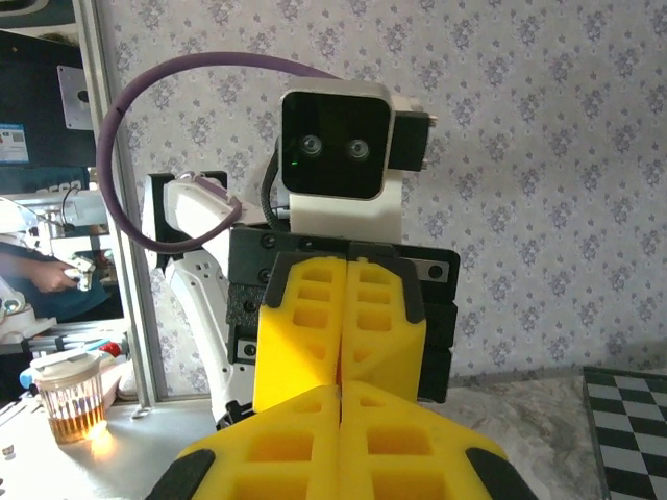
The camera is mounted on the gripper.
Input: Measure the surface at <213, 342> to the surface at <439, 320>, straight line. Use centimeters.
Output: 32.3 centimeters
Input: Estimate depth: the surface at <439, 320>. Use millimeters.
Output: 179 millimeters
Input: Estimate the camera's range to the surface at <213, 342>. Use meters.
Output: 0.439 meters
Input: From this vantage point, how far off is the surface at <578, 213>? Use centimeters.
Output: 74.7 centimeters
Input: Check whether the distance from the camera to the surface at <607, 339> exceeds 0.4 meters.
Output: yes
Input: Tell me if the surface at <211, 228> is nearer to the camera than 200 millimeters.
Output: no
